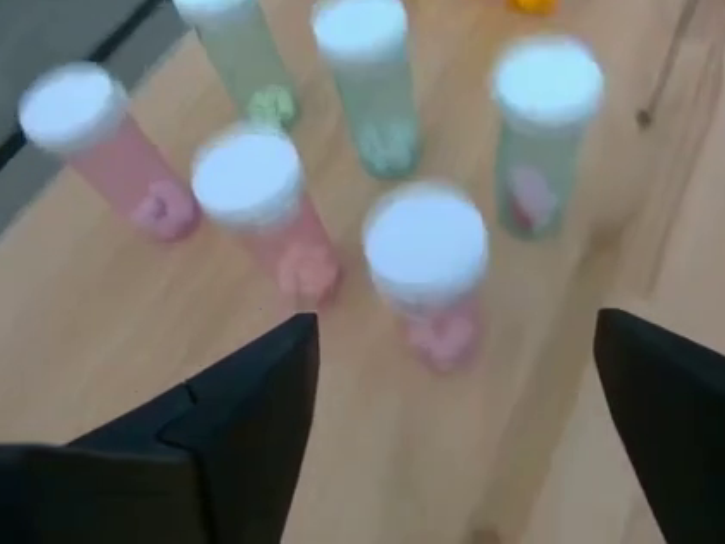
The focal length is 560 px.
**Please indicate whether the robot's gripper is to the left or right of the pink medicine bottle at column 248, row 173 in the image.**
right

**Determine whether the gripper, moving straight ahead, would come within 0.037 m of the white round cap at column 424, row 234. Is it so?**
yes

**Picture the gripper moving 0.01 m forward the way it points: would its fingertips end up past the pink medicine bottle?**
no

